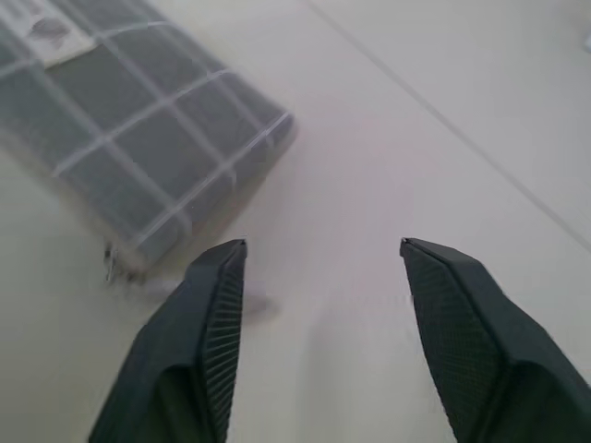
Query: What's the spatial distance between point (345, 413) and point (452, 258)? Measure in inches. Return JSON.
Result: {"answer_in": 3.8}
Query: Which object has the greater depth, point (151, 221) or point (287, 187)? Return JSON.
Result: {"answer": "point (287, 187)"}
Query: Given point (137, 68) and point (421, 332), return the one closer to the camera. Return JSON.
Result: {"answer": "point (421, 332)"}
Query: Between point (452, 258) and point (345, 413), which is at greater depth? Return JSON.
Result: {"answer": "point (345, 413)"}
Query: camera to point (306, 371) distance pls
Measure in inches. Return JSON.
Result: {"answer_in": 5.9}
Query: what is distance between point (287, 187) and point (137, 68)
Measure in inches. Return JSON.
Result: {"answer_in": 3.7}
Query: Can you estimate how far point (421, 332) is from point (151, 221)? Measure in inches. Return JSON.
Result: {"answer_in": 4.1}
